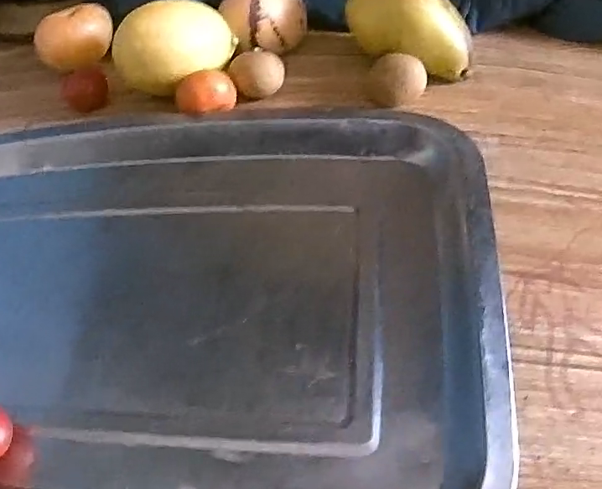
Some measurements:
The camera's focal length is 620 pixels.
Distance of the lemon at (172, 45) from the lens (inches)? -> 12.0 inches
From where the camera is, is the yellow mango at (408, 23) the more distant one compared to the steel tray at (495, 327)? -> yes
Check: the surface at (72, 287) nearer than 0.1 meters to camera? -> no
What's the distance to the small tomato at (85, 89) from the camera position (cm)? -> 33.1 centimeters
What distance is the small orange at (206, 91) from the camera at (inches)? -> 11.8 inches
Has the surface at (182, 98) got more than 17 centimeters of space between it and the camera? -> yes
